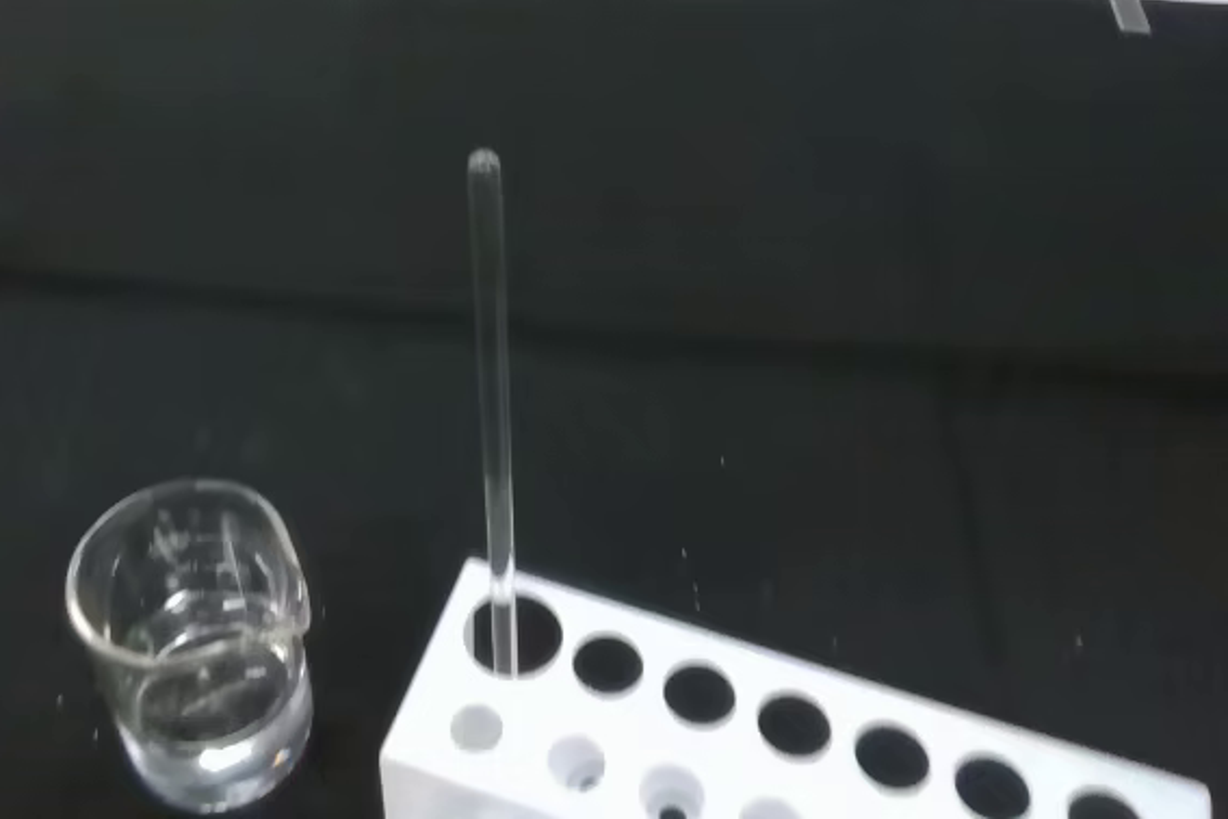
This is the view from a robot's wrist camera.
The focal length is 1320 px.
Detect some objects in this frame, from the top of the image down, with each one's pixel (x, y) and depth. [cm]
- glass stirring rod: [486, 232]; 33.2 cm
- clear glass beaker: [189, 601]; 46.6 cm
- white power strip: [633, 713]; 39.0 cm

